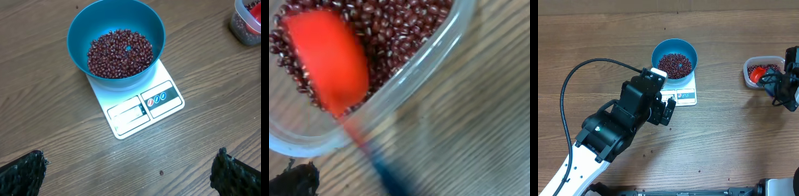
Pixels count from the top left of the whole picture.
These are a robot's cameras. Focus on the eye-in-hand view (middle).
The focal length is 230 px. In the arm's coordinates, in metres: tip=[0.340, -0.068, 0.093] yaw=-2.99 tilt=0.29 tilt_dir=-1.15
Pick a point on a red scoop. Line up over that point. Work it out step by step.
Red scoop: at (324, 58)
Where the gripper would land: (443, 115)
Offset right in the picture ≈ -0.074 m
Offset up in the picture ≈ 0.048 m
Picture right, in the arm's axes = (cos(yaw), sin(yaw)) = (cos(-2.99), sin(-2.99)) = (-0.989, -0.151)
Picture up, in the arm's axes = (-sin(yaw), cos(yaw)) = (0.151, -0.989)
Move = offset right × picture right + offset up × picture up = -0.074 × (-0.989, -0.151) + 0.048 × (0.151, -0.989) = (0.080, -0.036) m
Target = tip + move = (0.340, -0.068) + (0.080, -0.036) = (0.420, -0.104) m
Length of the move = √(0.080² + (-0.036)²) = 0.088 m
Lined up before moving (within 0.02 m)? 0.088 ≥ 0.02, so no
